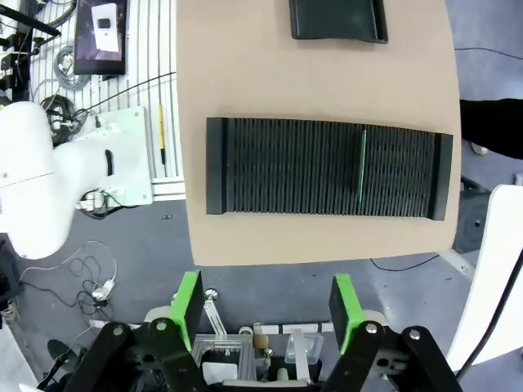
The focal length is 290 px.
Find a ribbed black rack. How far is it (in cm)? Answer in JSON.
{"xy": [283, 167], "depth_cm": 53.8}
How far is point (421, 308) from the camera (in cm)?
165.0
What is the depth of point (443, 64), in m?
0.50
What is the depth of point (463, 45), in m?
1.24
